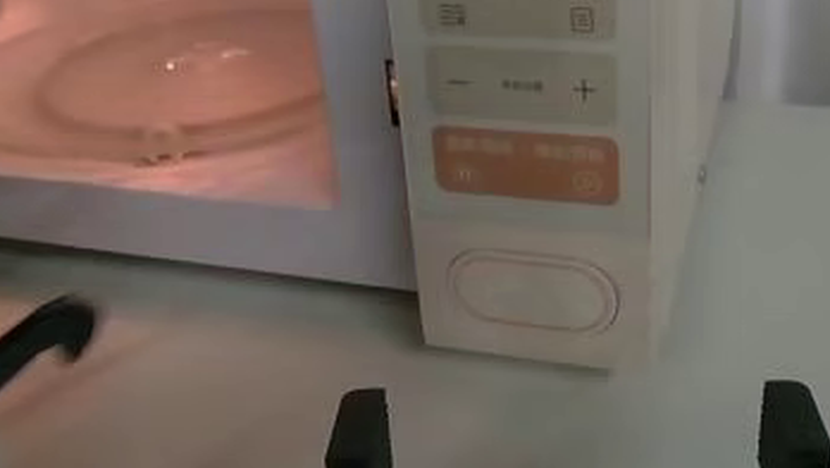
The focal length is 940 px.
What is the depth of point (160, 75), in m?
0.48
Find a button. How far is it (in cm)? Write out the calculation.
Location: (509, 287)
Opposite edges: (450, 282), (616, 299)
Apparent span = √((616 - 450)² + (299 - 282)²) = 167 px
True span ≈ 5.6 cm
Distance = focal length · true span / apparent span = 940 · 5.6 / 167 = 31.5 cm
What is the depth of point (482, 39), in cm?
27.6
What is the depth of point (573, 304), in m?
0.31
